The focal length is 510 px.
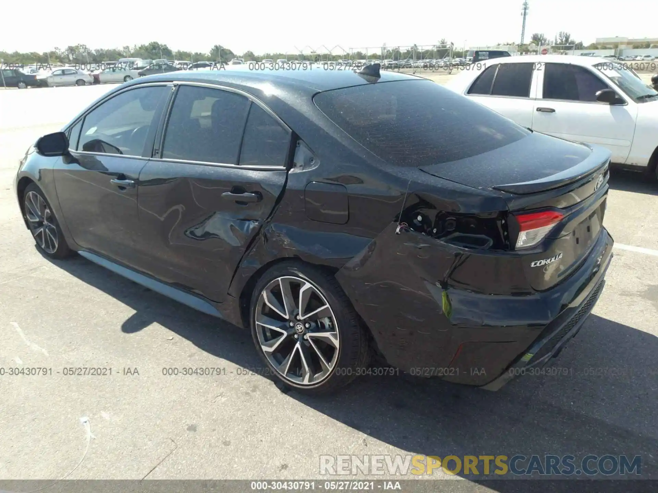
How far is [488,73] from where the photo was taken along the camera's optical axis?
7535mm

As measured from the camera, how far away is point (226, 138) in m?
2.99

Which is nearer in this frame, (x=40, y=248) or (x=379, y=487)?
(x=379, y=487)

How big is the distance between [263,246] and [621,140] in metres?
5.85

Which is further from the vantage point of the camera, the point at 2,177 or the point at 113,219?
the point at 2,177

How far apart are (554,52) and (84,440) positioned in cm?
3690

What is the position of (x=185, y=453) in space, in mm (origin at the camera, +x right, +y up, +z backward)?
(-704, -1017, -2484)

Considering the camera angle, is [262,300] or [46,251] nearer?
[262,300]

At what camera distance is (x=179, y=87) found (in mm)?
3320

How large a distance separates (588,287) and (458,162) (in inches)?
36.2

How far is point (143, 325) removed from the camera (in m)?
3.65

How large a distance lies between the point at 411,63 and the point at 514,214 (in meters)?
38.8

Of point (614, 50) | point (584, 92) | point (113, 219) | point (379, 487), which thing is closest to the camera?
point (379, 487)

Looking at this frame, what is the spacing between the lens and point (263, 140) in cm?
281

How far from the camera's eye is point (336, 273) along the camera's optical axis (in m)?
2.50

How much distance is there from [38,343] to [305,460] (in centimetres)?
217

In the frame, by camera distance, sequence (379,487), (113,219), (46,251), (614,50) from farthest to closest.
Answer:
(614,50)
(46,251)
(113,219)
(379,487)

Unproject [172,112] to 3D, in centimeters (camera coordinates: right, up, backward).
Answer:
(-102, 88, -331)

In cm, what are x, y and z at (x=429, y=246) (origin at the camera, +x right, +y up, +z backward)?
(44, 0, -221)

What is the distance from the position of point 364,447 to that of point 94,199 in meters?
2.72

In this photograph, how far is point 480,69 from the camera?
301 inches

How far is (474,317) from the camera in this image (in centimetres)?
218

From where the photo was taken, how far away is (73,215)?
417cm
